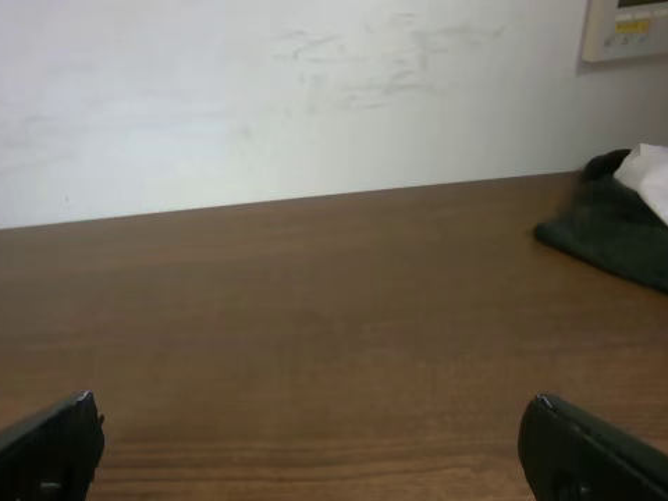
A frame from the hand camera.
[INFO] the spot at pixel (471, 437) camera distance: 284 mm.
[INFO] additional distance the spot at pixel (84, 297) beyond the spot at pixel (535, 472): 366 mm.
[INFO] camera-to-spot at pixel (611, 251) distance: 432 mm.
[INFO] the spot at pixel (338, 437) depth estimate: 290 mm.
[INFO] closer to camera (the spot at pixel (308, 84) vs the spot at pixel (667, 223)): The spot at pixel (667, 223).
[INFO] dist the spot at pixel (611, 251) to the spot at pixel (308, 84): 381 mm.
